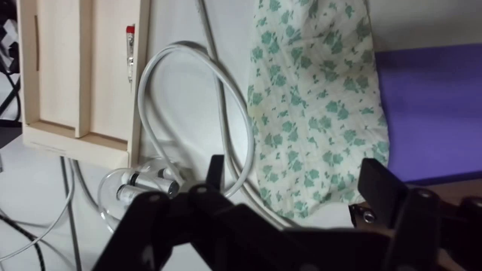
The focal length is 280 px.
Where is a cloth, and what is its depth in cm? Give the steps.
Position in the image: (316, 101)
Edge pixels: (248, 113), (380, 98)
Apparent size = sqrt((380 - 248)**2 + (113 - 98)**2) = 133 px
True size ~ 15.3 cm
Depth = focal length * true size / apparent size = 280 * 15.3 / 133 = 32.2 cm
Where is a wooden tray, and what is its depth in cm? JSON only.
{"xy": [84, 67], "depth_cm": 40.1}
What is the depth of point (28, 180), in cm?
51.7
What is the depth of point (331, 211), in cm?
35.7
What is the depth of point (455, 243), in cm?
11.5
